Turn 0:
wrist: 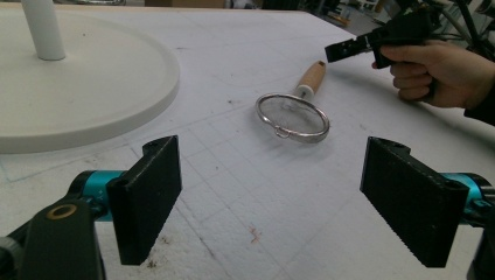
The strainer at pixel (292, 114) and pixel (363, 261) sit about 15.0 cm from each other.
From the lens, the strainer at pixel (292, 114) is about 26.1 cm away.
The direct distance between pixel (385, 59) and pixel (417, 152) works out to 14.7 cm.
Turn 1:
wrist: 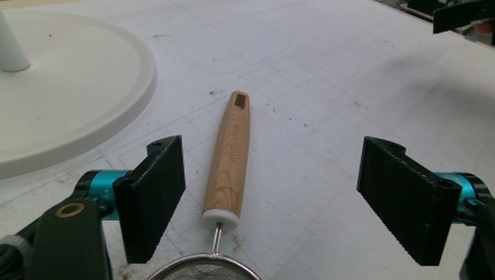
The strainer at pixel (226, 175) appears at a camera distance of 15.1 cm.
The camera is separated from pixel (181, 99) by 22.2 cm.
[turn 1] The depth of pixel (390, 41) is 39.7 cm.
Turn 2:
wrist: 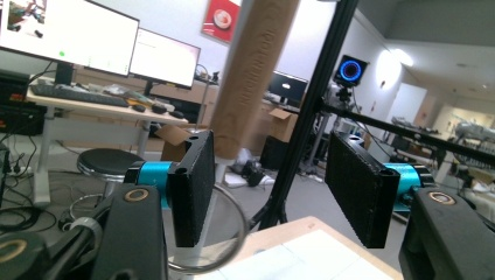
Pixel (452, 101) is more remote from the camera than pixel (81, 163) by 402.4 cm.
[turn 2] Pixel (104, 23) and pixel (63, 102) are 53.1 cm apart.
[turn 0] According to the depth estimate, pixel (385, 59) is 34.4 cm from the camera.
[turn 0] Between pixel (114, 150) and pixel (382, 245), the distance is 18.8 cm.
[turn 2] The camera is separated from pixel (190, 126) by 205.4 cm.
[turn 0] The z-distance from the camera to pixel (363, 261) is 15.2 cm.
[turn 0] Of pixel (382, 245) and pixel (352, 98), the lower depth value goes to pixel (382, 245).
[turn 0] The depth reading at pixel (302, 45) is 44.7 cm.
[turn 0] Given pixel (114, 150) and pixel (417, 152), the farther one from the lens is pixel (417, 152).
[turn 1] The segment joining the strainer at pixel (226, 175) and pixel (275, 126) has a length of 8.3 cm.
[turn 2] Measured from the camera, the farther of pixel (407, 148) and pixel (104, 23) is pixel (407, 148).
